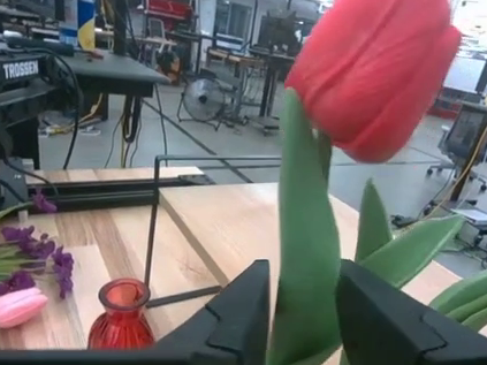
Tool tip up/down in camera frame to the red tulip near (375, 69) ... Up
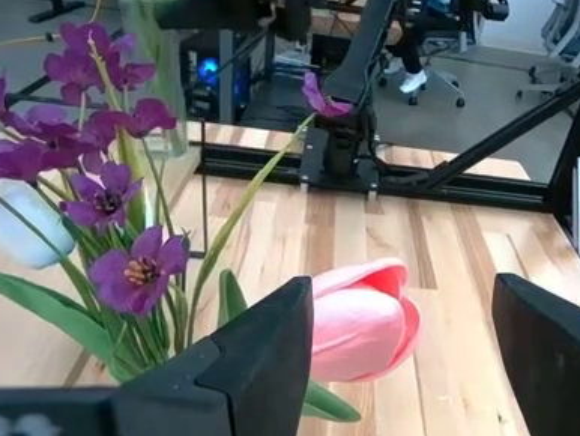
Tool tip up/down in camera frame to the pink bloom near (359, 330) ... Down
